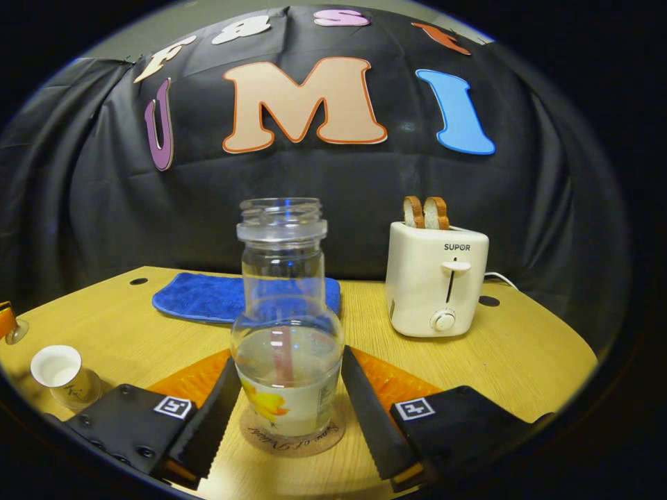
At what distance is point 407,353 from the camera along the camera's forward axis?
248mm

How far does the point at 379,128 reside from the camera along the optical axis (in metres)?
0.412

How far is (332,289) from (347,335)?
0.384ft

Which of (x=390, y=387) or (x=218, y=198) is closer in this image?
(x=390, y=387)

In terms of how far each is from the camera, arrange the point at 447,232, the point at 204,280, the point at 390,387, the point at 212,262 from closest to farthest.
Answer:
1. the point at 390,387
2. the point at 447,232
3. the point at 204,280
4. the point at 212,262

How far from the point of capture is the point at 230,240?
20.29 inches

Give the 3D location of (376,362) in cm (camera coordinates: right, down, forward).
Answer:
(2.9, 7.7, 12.0)

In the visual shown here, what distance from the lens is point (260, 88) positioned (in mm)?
394

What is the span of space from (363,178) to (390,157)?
8.1 centimetres

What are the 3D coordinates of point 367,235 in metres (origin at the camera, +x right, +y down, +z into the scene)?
(0.075, -0.037, 0.486)

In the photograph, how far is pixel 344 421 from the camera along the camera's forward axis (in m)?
0.139

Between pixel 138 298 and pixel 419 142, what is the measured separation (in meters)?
0.731

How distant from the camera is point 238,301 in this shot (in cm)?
31.6

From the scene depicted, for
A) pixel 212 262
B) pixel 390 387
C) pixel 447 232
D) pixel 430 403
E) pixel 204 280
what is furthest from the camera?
pixel 212 262

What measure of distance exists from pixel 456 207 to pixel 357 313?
0.339m

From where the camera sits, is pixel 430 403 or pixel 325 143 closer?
pixel 430 403

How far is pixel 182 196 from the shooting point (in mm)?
477

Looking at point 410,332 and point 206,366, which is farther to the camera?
point 410,332

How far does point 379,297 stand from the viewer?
0.435 meters

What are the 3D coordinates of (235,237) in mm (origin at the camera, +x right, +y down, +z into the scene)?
(-240, -36, 512)

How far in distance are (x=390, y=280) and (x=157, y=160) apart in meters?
0.689

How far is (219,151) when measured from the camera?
44.5 centimetres

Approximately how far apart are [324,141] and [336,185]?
11.5 cm
